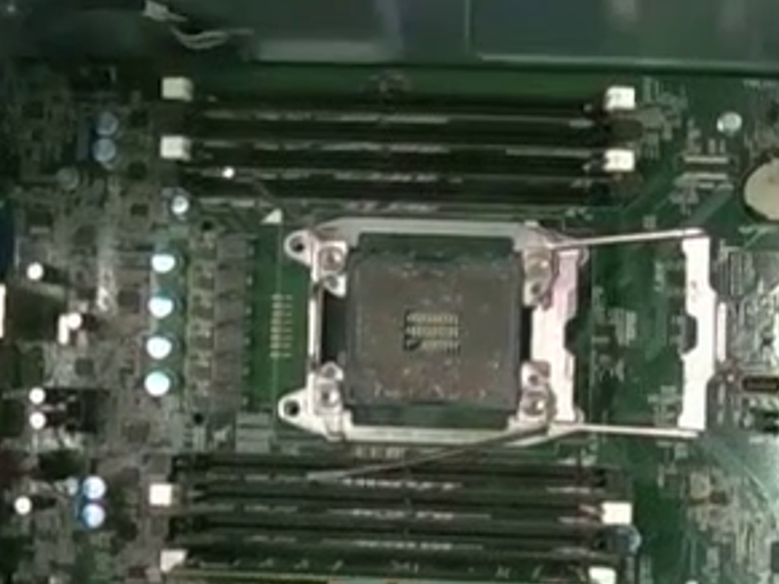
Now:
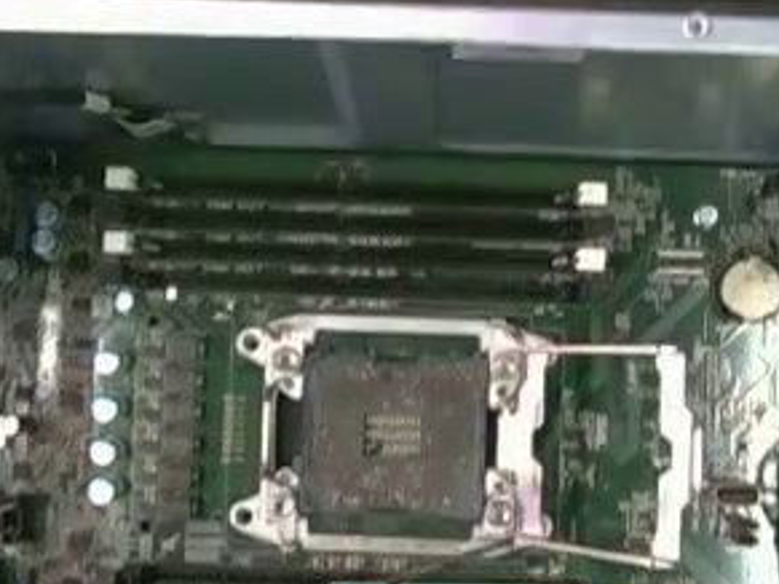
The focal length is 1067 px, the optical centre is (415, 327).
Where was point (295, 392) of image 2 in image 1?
[340, 290]
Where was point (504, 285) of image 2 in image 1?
[537, 189]
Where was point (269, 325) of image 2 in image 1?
[315, 228]
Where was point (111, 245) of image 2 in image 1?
[168, 150]
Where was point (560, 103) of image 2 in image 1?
[589, 8]
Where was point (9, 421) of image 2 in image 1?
[72, 318]
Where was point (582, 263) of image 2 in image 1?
[611, 164]
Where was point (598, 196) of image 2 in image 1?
[626, 101]
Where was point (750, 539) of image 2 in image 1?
[775, 429]
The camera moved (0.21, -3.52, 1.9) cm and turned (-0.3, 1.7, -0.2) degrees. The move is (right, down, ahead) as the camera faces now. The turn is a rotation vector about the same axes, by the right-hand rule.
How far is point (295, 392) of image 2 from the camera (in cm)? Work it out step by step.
Match in image 1: (340, 290)
Lens distortion: small
Corrected for the turn = (340, 290) rotated by (0.3, -1.7, 0.2) degrees = (308, 284)
Parallax in y = 284 - 392 = -108 px
Pixels from centre = 284 - 327 = -43 px
Depth = (focal length × move down - pixels from centre × move ahead) / parallax = (1067 × (-3.52) - (-43) × 1.9) / (-108) = (-3755.84 - (-81.7)) / (-108) = -3674.14 / (-108) = 34.0 cm
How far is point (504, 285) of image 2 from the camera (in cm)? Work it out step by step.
Match in image 1: (537, 189)
Lens distortion: small
Corrected for the turn = (537, 189) rotated by (0.3, -1.7, 0.2) degrees = (506, 184)
Parallax in y = 184 - 285 = -101 px
Pixels from centre = 184 - 327 = -143 px
Depth = (focal length × move down - pixels from centre × move ahead) / parallax = (1067 × (-3.52) - (-143) × 1.9) / (-101) = (-3755.84 - (-271.7)) / (-101) = -3484.14 / (-101) = 34.5 cm
